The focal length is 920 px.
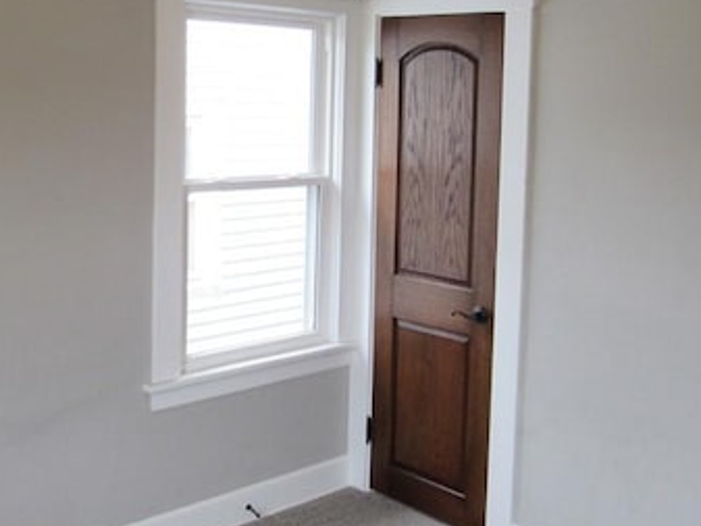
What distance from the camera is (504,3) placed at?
319cm

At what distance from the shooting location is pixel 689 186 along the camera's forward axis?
2859 millimetres

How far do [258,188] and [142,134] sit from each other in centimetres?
58

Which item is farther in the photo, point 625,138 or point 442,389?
point 442,389

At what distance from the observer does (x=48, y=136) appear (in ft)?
9.38

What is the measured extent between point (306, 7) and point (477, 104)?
767 millimetres

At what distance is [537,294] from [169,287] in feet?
4.26

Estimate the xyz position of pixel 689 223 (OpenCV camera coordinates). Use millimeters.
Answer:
(1046, -127, 2877)

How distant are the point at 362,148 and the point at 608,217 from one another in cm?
109

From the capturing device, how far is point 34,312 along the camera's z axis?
9.62 ft

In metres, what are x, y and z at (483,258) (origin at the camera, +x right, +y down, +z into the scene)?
(0.49, -0.02, 3.40)

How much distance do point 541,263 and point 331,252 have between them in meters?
0.93

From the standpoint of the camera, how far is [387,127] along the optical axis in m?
3.63

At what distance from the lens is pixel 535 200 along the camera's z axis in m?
3.24

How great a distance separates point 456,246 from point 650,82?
37.4 inches

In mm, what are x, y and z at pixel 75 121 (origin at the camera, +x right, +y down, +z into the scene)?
(-889, -458, 2915)

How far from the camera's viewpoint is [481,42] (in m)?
3.29

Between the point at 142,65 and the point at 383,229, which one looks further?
the point at 383,229

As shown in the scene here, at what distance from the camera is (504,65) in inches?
127

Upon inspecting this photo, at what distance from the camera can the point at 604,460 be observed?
10.4 feet
